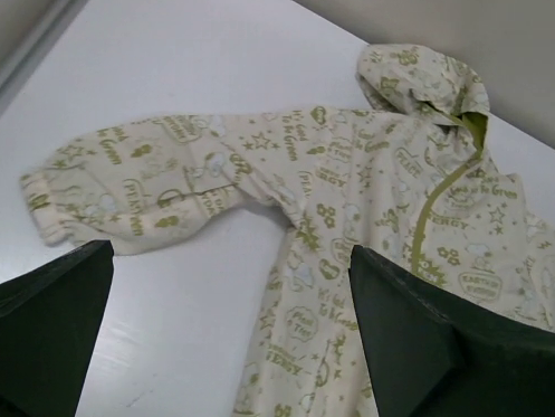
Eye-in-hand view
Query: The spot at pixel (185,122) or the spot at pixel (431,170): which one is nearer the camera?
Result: That would be the spot at pixel (185,122).
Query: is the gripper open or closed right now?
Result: it's open
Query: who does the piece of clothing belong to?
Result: can't tell from the photo
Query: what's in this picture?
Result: a cream long-sleeved garment with an olive green print lies on a shiny white surface, with two dark gripper fingers in the foreground.
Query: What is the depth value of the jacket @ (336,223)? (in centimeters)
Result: Its depth is about 57.1 centimeters.
